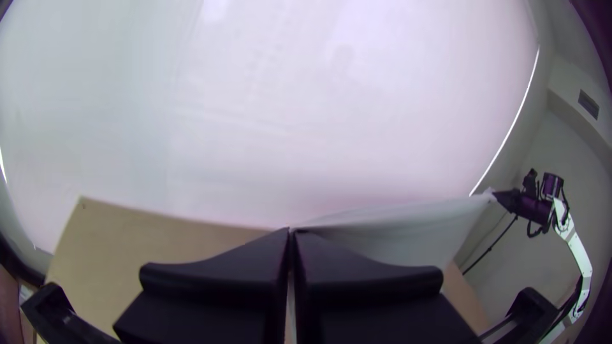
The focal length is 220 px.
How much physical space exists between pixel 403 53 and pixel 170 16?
404 mm

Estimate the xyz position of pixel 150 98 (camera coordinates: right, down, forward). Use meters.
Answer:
(-0.220, -0.119, 0.277)

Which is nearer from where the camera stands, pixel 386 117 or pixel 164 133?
pixel 164 133

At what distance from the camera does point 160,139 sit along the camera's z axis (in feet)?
1.061

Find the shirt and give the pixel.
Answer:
[407,230]

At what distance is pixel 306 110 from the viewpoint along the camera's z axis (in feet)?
1.215

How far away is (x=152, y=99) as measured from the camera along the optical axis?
0.915 ft

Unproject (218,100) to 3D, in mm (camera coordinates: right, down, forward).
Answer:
(-114, -115, 317)

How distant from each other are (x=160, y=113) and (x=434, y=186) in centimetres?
78.6

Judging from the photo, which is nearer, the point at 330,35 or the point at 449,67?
the point at 330,35

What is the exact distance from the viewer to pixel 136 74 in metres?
0.245

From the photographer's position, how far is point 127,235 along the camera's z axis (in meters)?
0.323

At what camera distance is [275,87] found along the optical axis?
1.082 feet

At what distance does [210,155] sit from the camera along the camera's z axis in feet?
1.218

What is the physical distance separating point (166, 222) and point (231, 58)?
1.104 feet

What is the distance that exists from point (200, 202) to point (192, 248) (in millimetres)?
98

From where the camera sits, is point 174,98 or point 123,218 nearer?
point 174,98

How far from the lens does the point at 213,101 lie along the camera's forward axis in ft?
1.036
